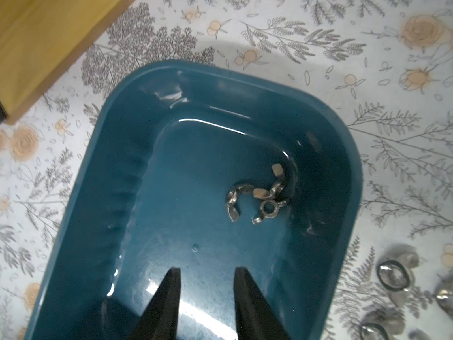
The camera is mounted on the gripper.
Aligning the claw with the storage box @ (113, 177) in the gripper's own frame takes 8cm to the left and 1cm up.
